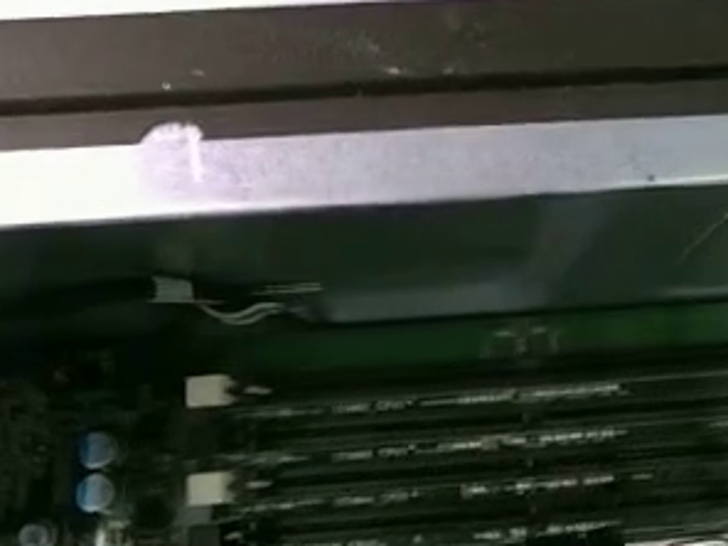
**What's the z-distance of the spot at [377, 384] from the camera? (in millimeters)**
Roughly 229 millimeters.

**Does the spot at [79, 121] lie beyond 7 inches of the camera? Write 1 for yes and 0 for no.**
0

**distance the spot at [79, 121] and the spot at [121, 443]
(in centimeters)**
It comes to 15.7 centimeters.

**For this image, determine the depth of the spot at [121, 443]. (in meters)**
0.234 meters or so.

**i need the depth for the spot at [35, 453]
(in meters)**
It's about 0.236 meters away.

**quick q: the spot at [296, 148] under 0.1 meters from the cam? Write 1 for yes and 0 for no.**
1

